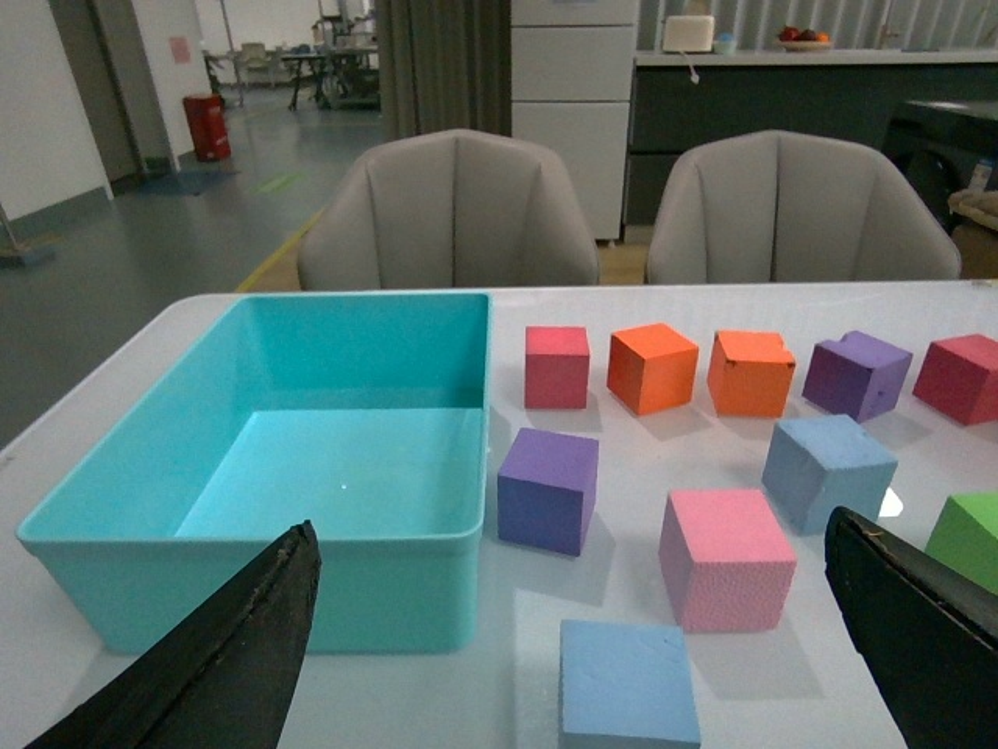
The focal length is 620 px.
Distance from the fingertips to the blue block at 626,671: 22 cm.
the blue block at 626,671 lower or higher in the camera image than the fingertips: Lower.
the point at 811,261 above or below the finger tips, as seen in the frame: Above.
